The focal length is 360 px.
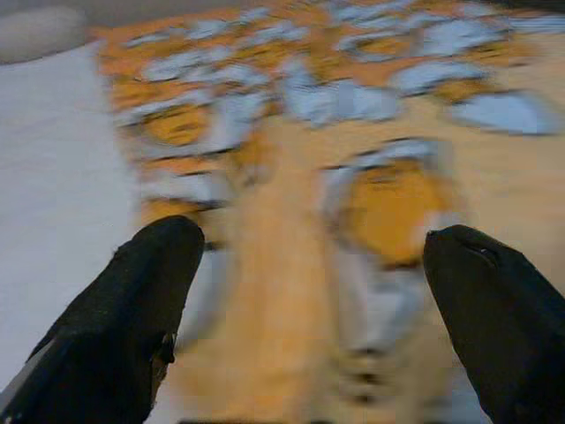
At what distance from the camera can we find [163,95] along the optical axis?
0.641 meters

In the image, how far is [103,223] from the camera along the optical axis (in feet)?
1.322

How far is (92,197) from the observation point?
0.446 metres

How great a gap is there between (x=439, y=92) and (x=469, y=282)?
1.656 feet

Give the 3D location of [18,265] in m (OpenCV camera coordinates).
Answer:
(-0.277, 0.056, 0.373)

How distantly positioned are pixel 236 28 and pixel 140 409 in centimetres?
102.6

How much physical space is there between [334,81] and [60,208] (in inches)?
17.12

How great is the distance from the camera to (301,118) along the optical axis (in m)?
0.483

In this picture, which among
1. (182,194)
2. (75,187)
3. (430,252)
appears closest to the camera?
(430,252)

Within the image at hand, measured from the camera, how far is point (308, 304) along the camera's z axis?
0.883 ft

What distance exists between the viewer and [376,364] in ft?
0.829

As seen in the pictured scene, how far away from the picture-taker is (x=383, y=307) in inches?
10.74

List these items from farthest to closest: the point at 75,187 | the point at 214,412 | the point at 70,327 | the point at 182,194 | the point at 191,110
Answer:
the point at 191,110
the point at 75,187
the point at 182,194
the point at 214,412
the point at 70,327

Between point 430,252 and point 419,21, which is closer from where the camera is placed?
point 430,252

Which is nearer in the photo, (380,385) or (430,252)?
(430,252)

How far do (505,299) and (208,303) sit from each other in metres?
0.237

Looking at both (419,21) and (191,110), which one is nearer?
(191,110)

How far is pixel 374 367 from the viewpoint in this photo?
25.2 centimetres

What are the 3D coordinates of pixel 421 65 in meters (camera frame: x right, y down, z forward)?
(0.226, -0.243, 0.595)

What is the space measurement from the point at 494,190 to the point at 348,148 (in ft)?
0.513

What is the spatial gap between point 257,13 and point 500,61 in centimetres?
72.3

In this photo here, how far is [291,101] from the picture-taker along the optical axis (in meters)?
0.524

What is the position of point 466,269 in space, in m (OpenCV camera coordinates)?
(0.041, 0.013, 0.081)
